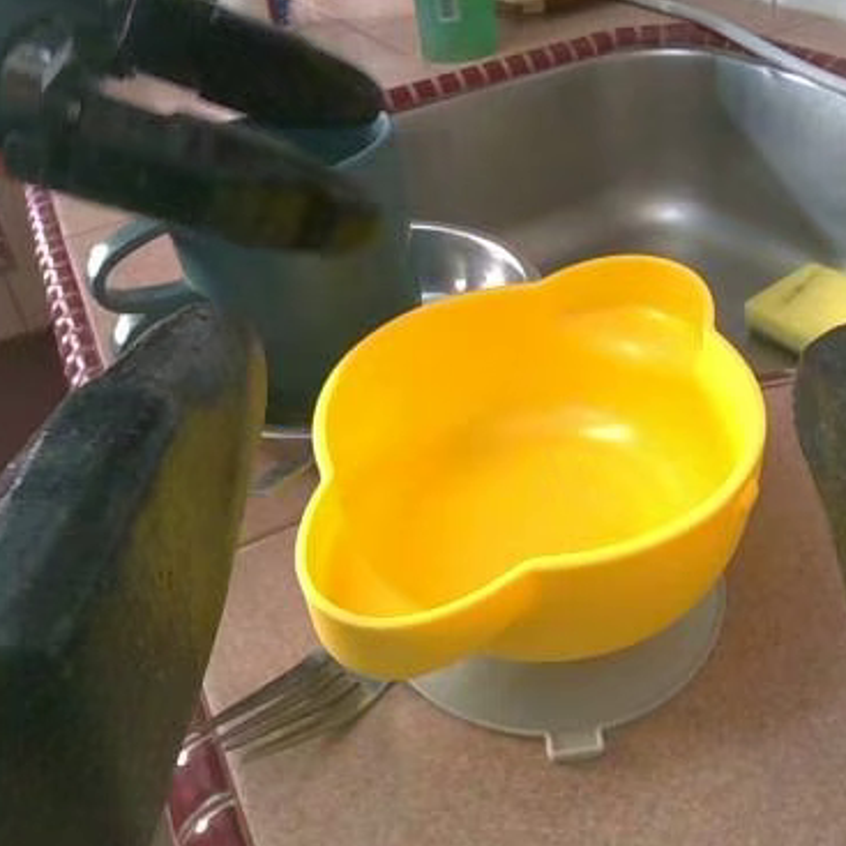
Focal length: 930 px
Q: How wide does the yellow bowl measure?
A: 108 millimetres, roughly.
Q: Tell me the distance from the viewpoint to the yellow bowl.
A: I'd estimate 263 millimetres.
